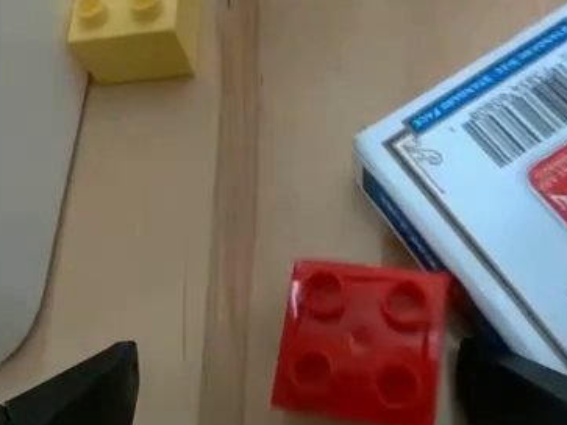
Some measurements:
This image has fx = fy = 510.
[request] Starting at the yellow block at (135, 22) in the picture, which horizontal direction leads toward the small red block at (360, 346), left or right?
[reply] right
[request] In a pixel editor, which arrow, right or left, would you hold to drag a marker placed on the small red block at (360, 346) over to the yellow block at (135, 22)?
[reply] left
